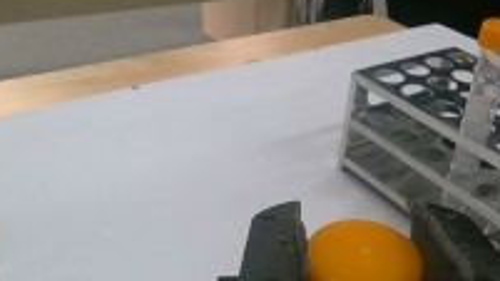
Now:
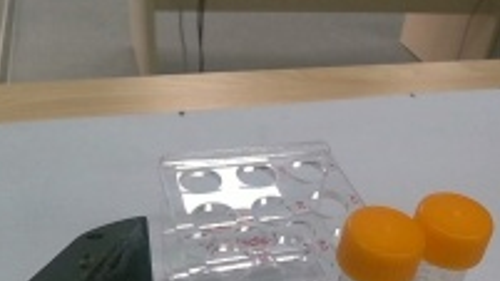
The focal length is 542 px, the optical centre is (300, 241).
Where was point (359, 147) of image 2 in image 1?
[66, 154]
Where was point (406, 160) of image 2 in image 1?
[119, 158]
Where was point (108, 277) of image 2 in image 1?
on the gripper
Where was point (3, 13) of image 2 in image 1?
out of view
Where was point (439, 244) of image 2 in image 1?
out of view
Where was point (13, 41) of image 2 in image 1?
out of view
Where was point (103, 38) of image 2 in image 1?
out of view
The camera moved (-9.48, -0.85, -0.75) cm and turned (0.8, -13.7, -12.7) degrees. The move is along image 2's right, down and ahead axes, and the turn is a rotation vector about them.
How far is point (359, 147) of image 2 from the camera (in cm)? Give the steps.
Match in image 1: (66, 154)
Lens distortion: small
Corrected for the turn = (66, 154) rotated by (-0.8, 13.7, 12.7) degrees = (229, 135)
Parallax in x = 229 - 359 = -130 px
Pixels from centre = 229 - 300 = -71 px
Depth = (focal length * move right - pixels from centre * move ahead) / parallax = (542 * (-9.48) - (-71) * (-0.75)) / (-130) = (-5138.16 - 53.25) / (-130) = -5191.41 / (-130) = 39.9 cm
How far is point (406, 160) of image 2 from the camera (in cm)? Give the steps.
Match in image 1: (119, 158)
Lens distortion: small
Corrected for the turn = (119, 158) rotated by (-0.8, 13.7, 12.7) degrees = (274, 147)
Parallax in x = 274 - 406 = -132 px
Pixels from centre = 274 - 300 = -26 px
Depth = (focal length * move right - pixels from centre * move ahead) / parallax = (542 * (-9.48) - (-26) * (-0.75)) / (-132) = (-5138.16 - 19.5) / (-132) = -5157.66 / (-132) = 39.1 cm
